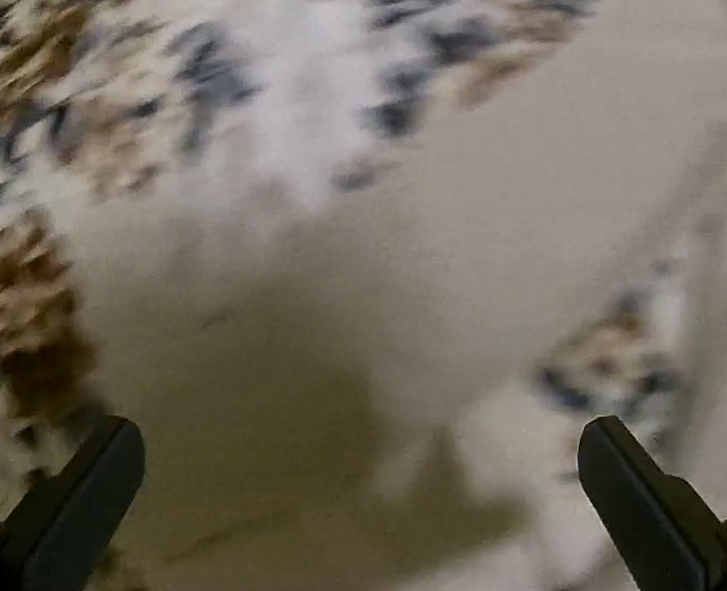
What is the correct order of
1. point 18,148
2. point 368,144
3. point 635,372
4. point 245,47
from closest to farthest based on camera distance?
point 635,372, point 368,144, point 245,47, point 18,148

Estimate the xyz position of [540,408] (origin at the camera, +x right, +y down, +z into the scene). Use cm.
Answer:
(7.1, 4.6, 19.9)

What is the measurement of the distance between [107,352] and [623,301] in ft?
0.874

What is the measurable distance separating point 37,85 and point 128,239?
21.0cm

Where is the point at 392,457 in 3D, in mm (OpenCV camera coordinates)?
(12, 69, 214)

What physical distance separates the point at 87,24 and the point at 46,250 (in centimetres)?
20.0

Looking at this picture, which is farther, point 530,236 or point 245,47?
point 245,47

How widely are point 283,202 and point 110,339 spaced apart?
0.130 metres

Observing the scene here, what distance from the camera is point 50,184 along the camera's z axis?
1.038 ft

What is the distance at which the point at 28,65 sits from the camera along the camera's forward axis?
36.5 centimetres

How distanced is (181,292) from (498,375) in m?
0.163

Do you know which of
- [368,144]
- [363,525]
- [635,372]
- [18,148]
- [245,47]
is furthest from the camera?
[18,148]

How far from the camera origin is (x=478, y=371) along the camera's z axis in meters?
0.209

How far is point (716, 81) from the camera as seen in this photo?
8.00 inches

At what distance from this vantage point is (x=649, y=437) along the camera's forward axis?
0.178 meters

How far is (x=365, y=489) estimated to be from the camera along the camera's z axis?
215mm

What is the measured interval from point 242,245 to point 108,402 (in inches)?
4.79

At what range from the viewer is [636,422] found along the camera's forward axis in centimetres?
18.2

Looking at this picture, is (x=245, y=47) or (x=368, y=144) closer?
(x=368, y=144)

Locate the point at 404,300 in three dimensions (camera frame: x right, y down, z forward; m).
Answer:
(0.017, 0.002, 0.223)

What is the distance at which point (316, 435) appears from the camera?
0.742 ft

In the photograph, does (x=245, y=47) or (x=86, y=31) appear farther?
(x=86, y=31)

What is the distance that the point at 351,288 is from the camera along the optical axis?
0.231m
